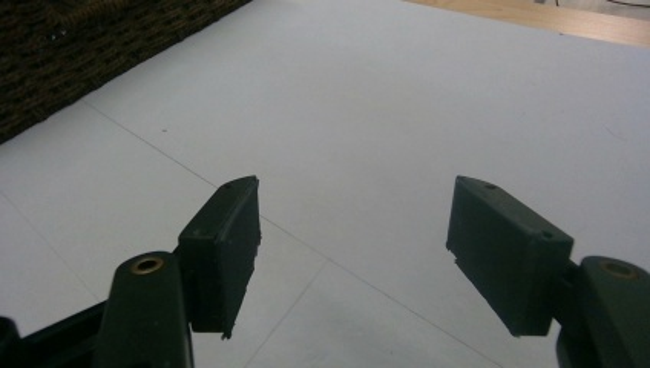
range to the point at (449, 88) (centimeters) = 26.7
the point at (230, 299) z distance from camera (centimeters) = 7.5
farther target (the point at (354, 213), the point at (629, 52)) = point at (629, 52)
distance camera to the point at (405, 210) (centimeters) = 20.0
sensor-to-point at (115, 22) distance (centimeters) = 30.3
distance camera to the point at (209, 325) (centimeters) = 7.3
